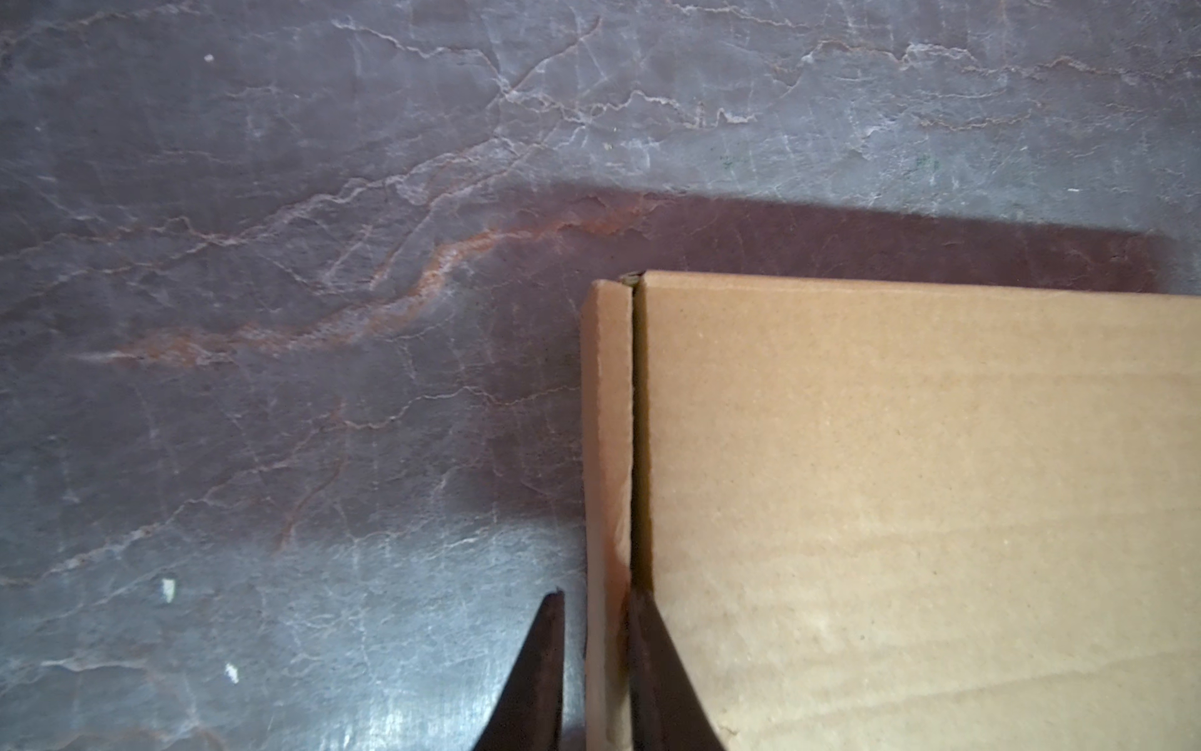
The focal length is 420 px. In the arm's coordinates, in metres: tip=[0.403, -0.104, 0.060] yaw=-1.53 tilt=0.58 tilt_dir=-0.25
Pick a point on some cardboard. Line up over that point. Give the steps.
Cardboard: at (919, 462)
Spot straight below the gripper: (589, 609)
Error right in the image ≈ 0.091 m
Error up in the image ≈ 0.028 m
Image right, in the arm's axes = (cos(yaw), sin(yaw)) = (cos(-1.53), sin(-1.53)) = (0.041, -0.999)
Image up, in the arm's axes = (-sin(yaw), cos(yaw)) = (0.999, 0.041)
Move = error right * image right + error up * image up = 0.091 * (0.041, -0.999) + 0.028 * (0.999, 0.041) = (0.032, -0.090) m
Target = tip + move = (0.403, -0.104) + (0.032, -0.090) = (0.435, -0.194) m
Length of the move = sqrt(0.032^2 + (-0.090)^2) = 0.096 m
Lined up to begin with (within 0.02 m)? 0.096 >= 0.02, so no
